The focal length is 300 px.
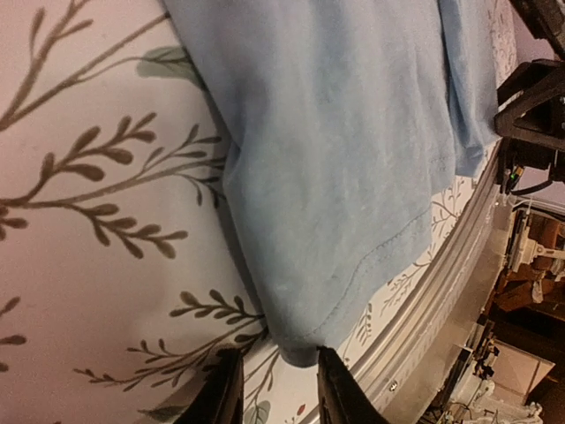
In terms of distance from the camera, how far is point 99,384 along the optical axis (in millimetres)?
64

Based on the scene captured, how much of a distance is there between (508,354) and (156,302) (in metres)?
4.066

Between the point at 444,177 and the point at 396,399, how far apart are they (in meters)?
0.242

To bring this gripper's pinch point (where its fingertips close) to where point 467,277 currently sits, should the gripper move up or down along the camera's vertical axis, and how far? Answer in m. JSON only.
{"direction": "down", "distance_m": 0.034}

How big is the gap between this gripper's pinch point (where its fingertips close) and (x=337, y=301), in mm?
30

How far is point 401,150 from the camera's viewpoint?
11.4cm

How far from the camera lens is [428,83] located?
131 millimetres

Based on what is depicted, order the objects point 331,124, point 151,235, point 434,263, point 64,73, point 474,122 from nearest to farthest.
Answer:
point 64,73 → point 151,235 → point 331,124 → point 474,122 → point 434,263

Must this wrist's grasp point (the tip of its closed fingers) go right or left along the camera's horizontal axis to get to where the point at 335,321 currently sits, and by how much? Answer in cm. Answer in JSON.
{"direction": "right", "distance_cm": 2.1}

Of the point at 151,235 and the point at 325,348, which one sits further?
the point at 325,348

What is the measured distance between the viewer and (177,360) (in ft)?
0.261

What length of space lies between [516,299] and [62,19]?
4862mm

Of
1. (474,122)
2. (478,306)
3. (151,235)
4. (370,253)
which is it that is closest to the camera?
(151,235)

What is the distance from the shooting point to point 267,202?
0.072 metres

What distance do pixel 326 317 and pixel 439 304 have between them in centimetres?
20.5

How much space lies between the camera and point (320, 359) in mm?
91

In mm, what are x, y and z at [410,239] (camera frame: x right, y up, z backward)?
(62, -15, -133)

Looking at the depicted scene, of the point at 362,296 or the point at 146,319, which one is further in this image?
the point at 362,296

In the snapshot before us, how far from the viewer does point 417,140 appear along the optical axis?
0.117 meters

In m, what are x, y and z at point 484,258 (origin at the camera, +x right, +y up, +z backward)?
(0.314, -0.077, -0.385)

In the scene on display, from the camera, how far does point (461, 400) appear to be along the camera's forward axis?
673 mm

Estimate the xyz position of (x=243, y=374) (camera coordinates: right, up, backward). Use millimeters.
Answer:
(-13, -60, -97)

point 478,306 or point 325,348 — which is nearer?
point 325,348

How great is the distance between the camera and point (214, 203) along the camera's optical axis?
77 millimetres

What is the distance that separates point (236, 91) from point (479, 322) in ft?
2.609

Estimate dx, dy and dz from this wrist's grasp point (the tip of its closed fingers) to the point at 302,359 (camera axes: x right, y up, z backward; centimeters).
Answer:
(0.8, -0.2, -0.4)

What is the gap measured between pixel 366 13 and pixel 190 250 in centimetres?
9.2
